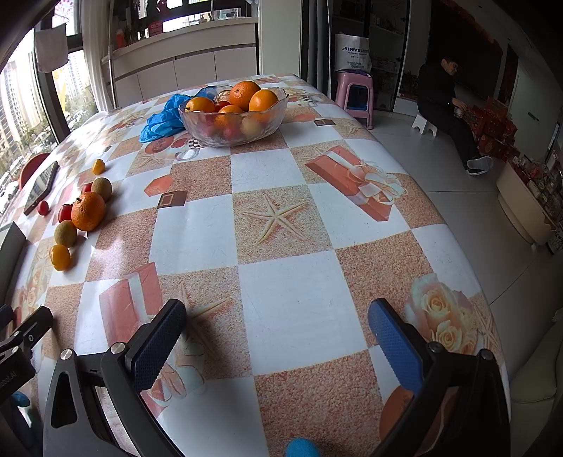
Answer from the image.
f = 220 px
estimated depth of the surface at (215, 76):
115 centimetres
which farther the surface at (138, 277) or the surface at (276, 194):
the surface at (276, 194)
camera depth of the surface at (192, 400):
8 centimetres
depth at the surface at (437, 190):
107 centimetres
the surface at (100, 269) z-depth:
13 centimetres
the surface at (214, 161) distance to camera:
21 centimetres
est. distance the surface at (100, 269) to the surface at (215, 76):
159 centimetres
